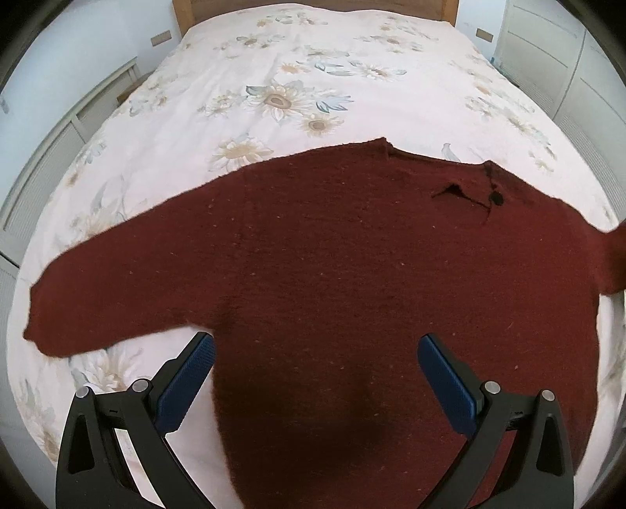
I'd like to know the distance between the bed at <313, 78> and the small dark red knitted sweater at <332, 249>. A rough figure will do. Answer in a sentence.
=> It comes to 42 cm.
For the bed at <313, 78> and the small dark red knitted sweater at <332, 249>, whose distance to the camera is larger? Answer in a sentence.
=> The bed sits farther back.
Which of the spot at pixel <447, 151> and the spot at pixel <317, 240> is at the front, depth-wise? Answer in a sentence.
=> The spot at pixel <317, 240> is the nearer one.
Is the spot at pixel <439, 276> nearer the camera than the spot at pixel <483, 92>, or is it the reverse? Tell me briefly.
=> the spot at pixel <439, 276>
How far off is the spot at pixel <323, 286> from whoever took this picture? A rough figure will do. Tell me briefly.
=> Roughly 20 cm from the viewpoint.
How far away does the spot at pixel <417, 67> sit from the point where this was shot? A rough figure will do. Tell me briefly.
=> About 47 cm from the camera.
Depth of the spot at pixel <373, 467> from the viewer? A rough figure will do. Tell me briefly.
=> 14 cm from the camera.
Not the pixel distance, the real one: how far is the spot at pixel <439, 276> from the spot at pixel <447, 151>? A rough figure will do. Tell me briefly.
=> Looks like 21 cm.
